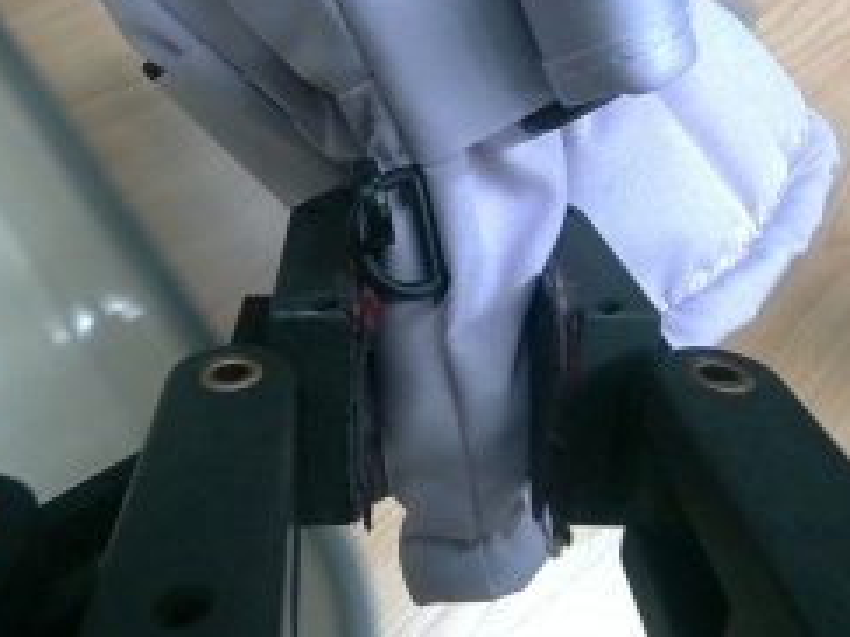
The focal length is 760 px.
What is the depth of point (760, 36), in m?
0.381
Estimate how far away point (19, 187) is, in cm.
24.6
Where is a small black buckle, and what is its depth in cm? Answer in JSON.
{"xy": [372, 232], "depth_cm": 8.6}
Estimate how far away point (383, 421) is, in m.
0.091
